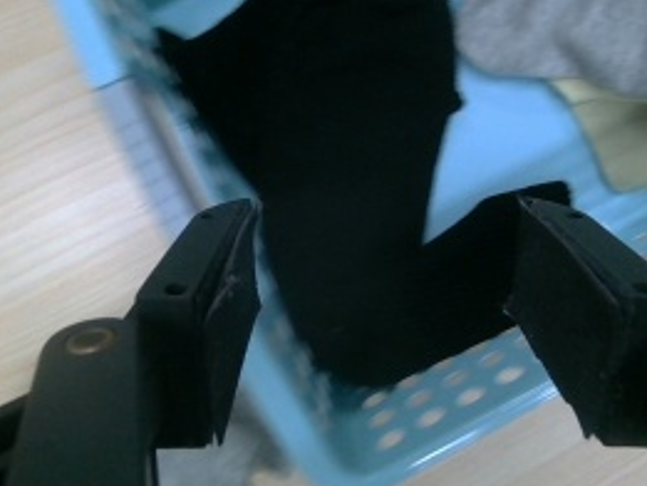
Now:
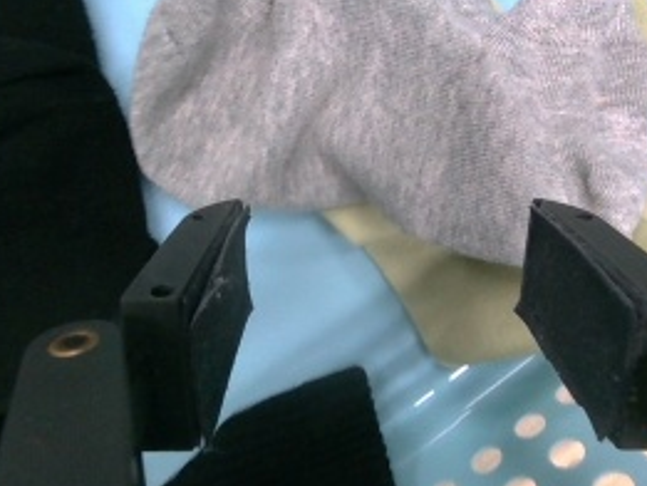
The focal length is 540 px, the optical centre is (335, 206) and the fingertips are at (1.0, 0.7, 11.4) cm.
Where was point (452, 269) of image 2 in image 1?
[628, 127]
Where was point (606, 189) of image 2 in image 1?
out of view
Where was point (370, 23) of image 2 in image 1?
out of view
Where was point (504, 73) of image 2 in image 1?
out of view
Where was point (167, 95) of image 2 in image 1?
[478, 2]
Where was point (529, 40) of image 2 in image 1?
out of view
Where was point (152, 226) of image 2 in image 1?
[457, 83]
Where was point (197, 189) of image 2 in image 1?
[486, 58]
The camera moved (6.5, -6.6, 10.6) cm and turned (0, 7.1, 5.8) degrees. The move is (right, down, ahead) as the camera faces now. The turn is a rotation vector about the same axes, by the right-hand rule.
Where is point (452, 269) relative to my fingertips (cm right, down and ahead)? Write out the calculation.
Match in image 1: (628, 127)
Lens distortion: small
Without the rotation = (628, 127) rotated by (0, -7.1, -5.8) degrees = (538, 107)
Shift in y = 107 - 269 = -162 px
Pixels from centre = 107 - 206 = -99 px
Depth = (focal length × move down - pixels from centre × move ahead) / shift = (540 × (-6.6) - (-99) × 10.6) / (-162) = (-3564 - (-1049.4)) / (-162) = -2514.6 / (-162) = 15.5 cm
Right of the camera = (x - centre x) × depth / focal length = (452 - 335) × 15.5 / 540 = 3.4 cm
Down from the camera = (y - centre y) × depth / focal length = (269 - 206) × 15.5 / 540 = 1.8 cm
From the fingertips = (right, down, depth) - fingertips = (3.4, 1.8, 15.5) - (1.0, 0.7, 11.4) = (2.4, 1.1, 4.1) cm
Is that point where the fingertips would close? no
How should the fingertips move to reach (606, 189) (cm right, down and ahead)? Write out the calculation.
Match in image 1: out of view, so can't triangulate
Depth by eye ≈ 12.6 cm
Right of the camera = (x - centre x) × depth / focal length = (606 - 335) × 12.6 / 540 = 6.3 cm
Down from the camera = (y - centre y) × depth / focal length = (189 - 206) × 12.6 / 540 = -0.4 cm
From the fingertips = (right, down, depth) - fingertips = (6.3, -0.4, 12.6) - (1.0, 0.7, 11.4) = (5.3, -1.1, 1.2) cm
Is that point where the fingertips would close? no
